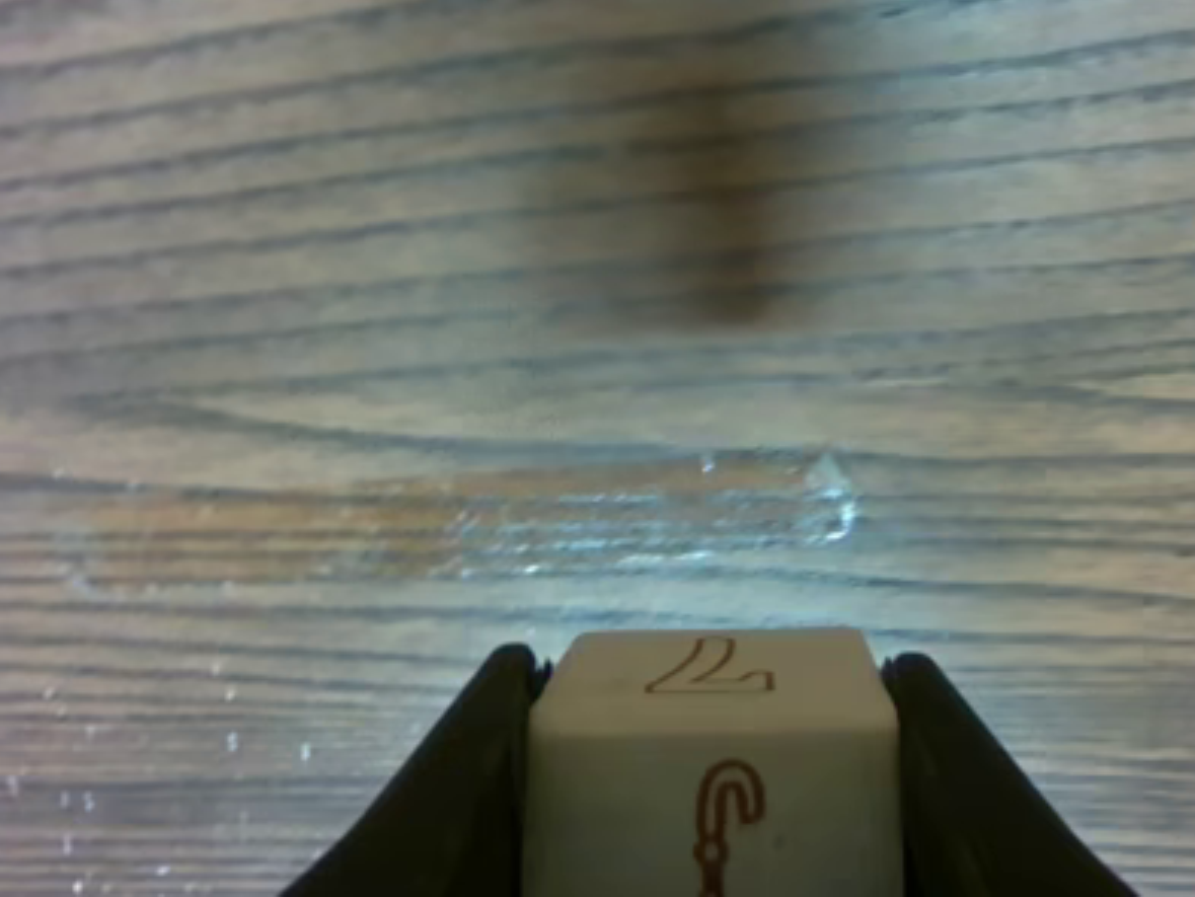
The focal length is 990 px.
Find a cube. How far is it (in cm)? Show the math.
Pixel: (710, 779)
Opposite edges: (530, 763), (895, 763)
Apparent size = 895 - 530 = 365 px
True size ~ 2.9 cm
Depth = focal length * true size / apparent size = 990 * 2.9 / 365 = 7.9 cm
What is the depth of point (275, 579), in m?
0.16
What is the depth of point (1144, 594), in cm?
16.4
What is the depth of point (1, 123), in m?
0.14
